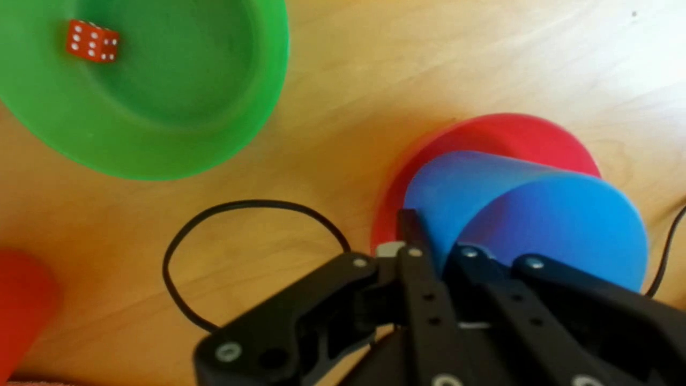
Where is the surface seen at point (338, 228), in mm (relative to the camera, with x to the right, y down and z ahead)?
(-4, 20, 239)

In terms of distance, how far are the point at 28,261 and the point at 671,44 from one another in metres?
0.381

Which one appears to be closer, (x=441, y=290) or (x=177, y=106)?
(x=441, y=290)

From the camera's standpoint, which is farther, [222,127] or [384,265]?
[222,127]

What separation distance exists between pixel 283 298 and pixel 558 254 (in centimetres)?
13.2

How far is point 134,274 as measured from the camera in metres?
0.238

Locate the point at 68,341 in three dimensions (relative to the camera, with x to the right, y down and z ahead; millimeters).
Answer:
(-175, 93, 249)

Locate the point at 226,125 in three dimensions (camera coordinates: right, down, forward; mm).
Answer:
(-61, -36, 203)

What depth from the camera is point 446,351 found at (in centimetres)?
7.6

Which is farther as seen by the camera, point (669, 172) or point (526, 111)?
point (669, 172)

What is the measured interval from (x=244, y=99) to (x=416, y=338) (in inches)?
6.31

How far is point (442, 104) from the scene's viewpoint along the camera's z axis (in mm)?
219

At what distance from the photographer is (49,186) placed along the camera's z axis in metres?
0.216

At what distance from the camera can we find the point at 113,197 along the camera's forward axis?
0.724 feet

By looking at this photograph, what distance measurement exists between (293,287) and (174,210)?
14.7 centimetres

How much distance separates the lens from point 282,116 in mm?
214

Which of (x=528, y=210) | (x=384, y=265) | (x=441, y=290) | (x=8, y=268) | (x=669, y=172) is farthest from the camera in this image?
(x=669, y=172)

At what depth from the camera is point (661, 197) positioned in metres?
0.251

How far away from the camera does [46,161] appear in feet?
0.693

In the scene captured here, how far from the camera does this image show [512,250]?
0.194 metres

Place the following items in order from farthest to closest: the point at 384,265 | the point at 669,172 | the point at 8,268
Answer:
the point at 669,172 > the point at 8,268 > the point at 384,265

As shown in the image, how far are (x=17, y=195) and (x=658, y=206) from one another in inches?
15.09

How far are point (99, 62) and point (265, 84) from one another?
0.086 m
